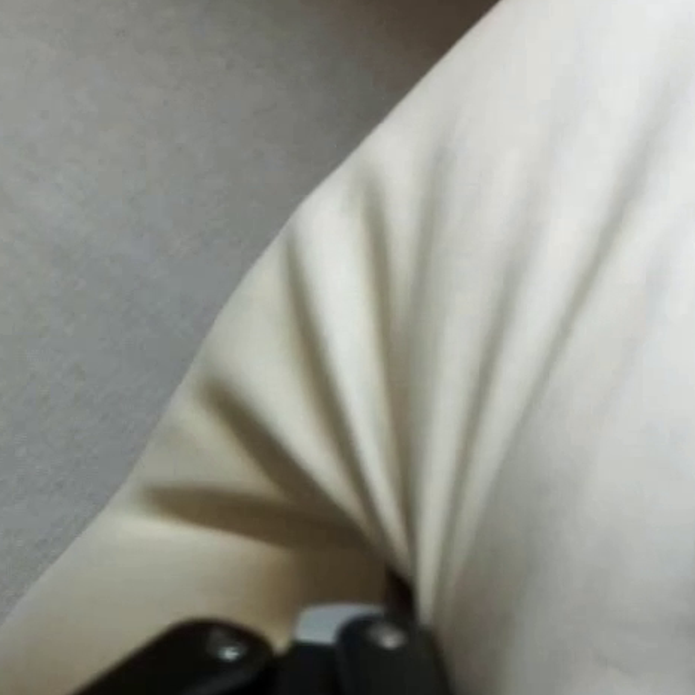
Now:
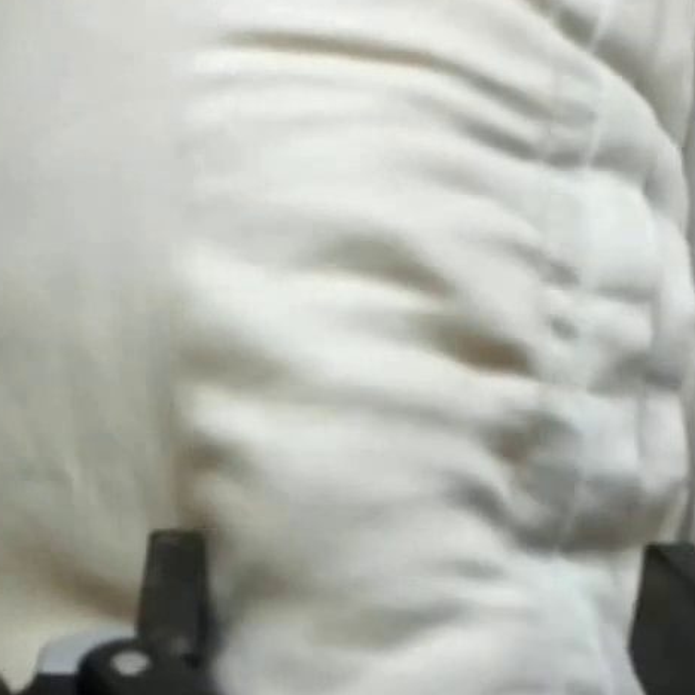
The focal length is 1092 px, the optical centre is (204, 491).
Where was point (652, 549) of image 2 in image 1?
moved
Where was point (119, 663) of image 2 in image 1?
on the gripper
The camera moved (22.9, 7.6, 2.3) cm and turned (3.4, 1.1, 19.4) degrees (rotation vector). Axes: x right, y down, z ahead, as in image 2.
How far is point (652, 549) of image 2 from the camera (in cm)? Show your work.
In image 1: it moved, so can't triangulate
Depth ≈ 16.1 cm
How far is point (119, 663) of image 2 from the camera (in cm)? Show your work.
In image 1: it moves with the camera, so can't triangulate
Depth ≈ 11.9 cm
